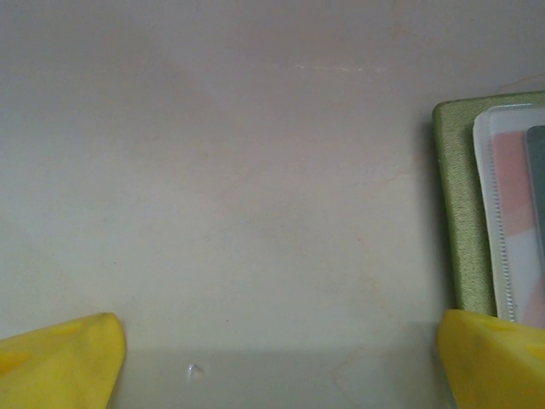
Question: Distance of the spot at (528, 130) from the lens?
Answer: 9.1 centimeters

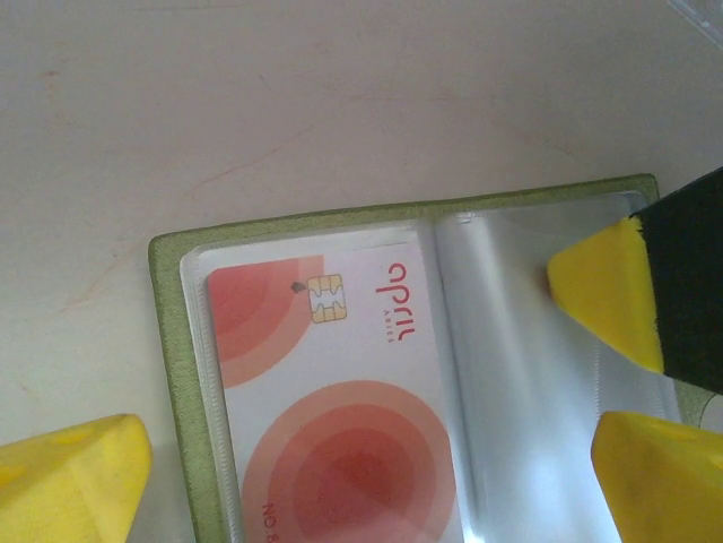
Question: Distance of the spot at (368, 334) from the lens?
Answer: 11.6 centimeters

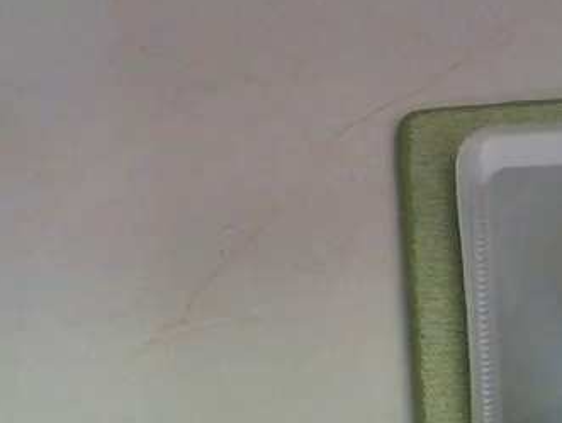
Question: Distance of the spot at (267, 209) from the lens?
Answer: 11.1 centimeters

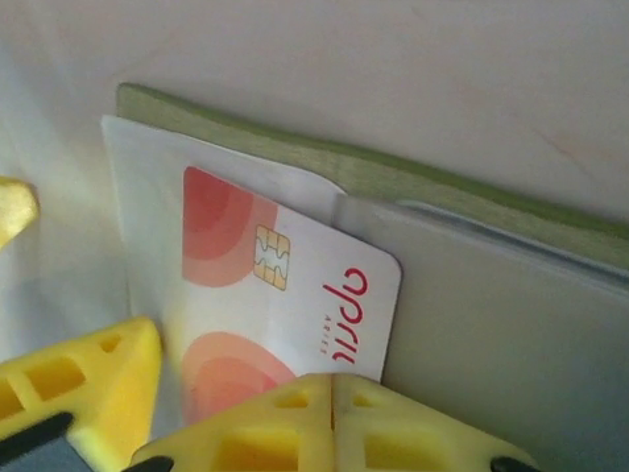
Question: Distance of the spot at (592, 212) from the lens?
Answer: 7.0 centimeters

